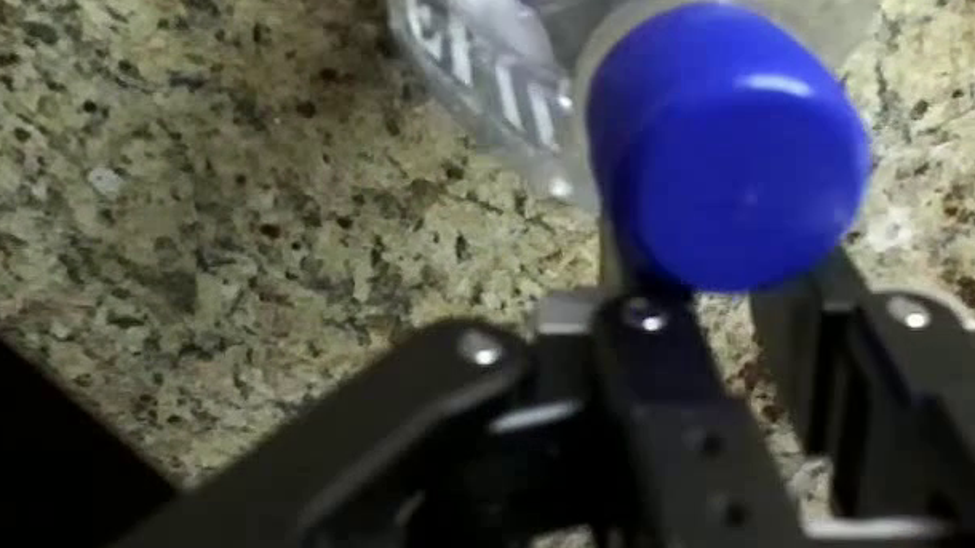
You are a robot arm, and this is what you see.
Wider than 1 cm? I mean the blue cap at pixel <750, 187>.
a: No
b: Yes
b
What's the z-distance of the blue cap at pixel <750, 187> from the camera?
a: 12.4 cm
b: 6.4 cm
a
